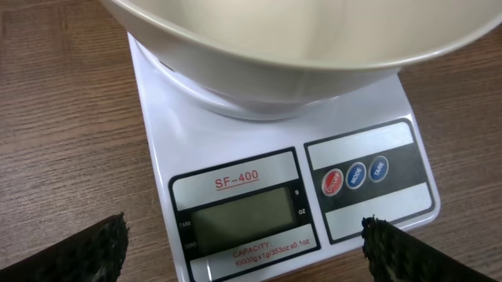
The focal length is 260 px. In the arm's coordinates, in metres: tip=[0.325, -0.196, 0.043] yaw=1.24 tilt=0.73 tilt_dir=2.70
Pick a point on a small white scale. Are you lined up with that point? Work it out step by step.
Small white scale: at (272, 185)
Spot straight below the gripper: (242, 226)
Offset right in the picture ≈ 0.015 m
Offset up in the picture ≈ 0.021 m
Picture right, in the arm's axes = (cos(yaw), sin(yaw)) = (cos(1.24), sin(1.24)) = (0.325, 0.946)
Picture up, in the arm's axes = (-sin(yaw), cos(yaw)) = (-0.946, 0.325)
Move = offset right * picture right + offset up * picture up = 0.015 * (0.325, 0.946) + 0.021 * (-0.946, 0.325) = (-0.015, 0.021) m
Goal = tip + move = (0.325, -0.196) + (-0.015, 0.021) = (0.310, -0.175) m
Distance to move = sqrt((-0.015)^2 + 0.021^2) = 0.026 m
Lined up (within 0.02 m)? 0.026 >= 0.02, so no
